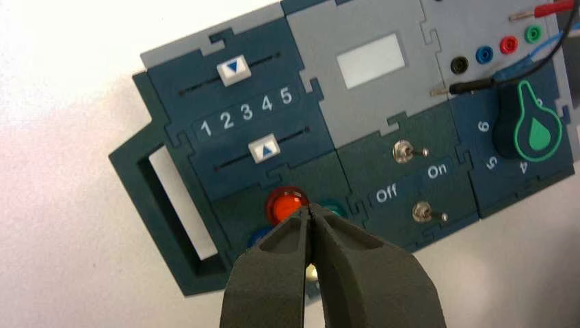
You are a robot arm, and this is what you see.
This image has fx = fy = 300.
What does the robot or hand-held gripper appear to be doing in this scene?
Pressing a button
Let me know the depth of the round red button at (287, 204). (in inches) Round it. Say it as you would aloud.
Eight inches.
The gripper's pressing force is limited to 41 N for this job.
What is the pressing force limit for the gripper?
The gripper's pressing force limit is 41 N.
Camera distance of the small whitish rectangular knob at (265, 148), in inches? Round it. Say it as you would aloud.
Eight inches.
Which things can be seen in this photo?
A puzzle-like control panel with sliders, toggle switches, colored buttons, a dial, sockets and probe leads is in view, along with a dark gripper.
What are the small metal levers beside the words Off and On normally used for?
Switching something on or off
